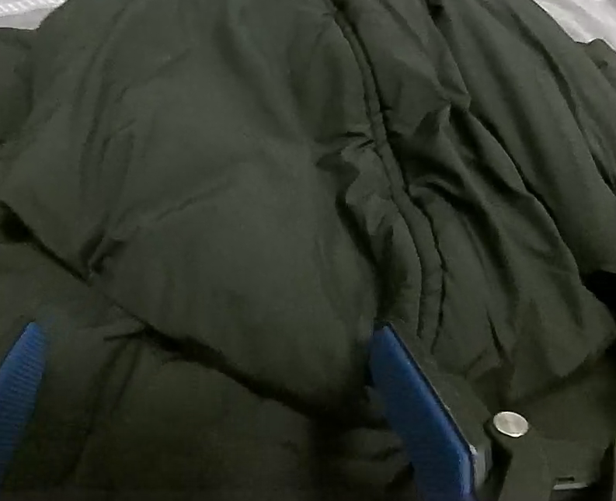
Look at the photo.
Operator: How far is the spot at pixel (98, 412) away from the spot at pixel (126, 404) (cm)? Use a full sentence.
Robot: Taking depth into account, the spot at pixel (98, 412) and the spot at pixel (126, 404) are 0.9 centimeters apart.
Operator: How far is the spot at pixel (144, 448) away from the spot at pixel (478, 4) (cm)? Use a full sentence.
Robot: Taking depth into account, the spot at pixel (144, 448) and the spot at pixel (478, 4) are 23.8 centimeters apart.
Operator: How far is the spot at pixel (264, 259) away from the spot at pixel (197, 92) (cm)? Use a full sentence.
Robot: Taking depth into account, the spot at pixel (264, 259) and the spot at pixel (197, 92) are 6.6 centimeters apart.
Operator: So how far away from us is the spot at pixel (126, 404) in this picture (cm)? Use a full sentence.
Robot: The spot at pixel (126, 404) is at a depth of 12.3 centimeters.
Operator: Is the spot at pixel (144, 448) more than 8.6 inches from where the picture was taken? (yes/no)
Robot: no
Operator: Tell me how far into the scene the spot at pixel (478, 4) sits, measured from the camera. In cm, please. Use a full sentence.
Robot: In this image, the depth of the spot at pixel (478, 4) is roughly 21.0 centimeters.
